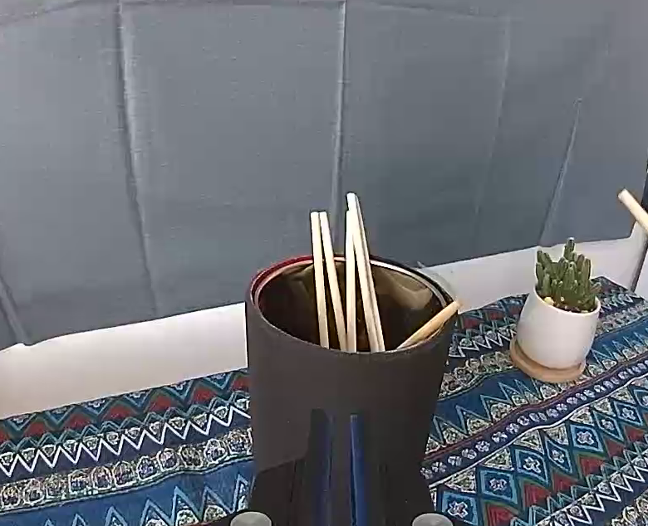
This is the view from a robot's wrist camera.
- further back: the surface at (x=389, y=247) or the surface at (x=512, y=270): The surface at (x=512, y=270)
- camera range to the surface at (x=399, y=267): 11.5 inches
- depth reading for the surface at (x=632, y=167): 28.8 inches
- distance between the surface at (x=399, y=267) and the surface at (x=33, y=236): 13.1 inches
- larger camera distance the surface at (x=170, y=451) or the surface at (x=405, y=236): The surface at (x=405, y=236)
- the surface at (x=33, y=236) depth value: 16.3 inches
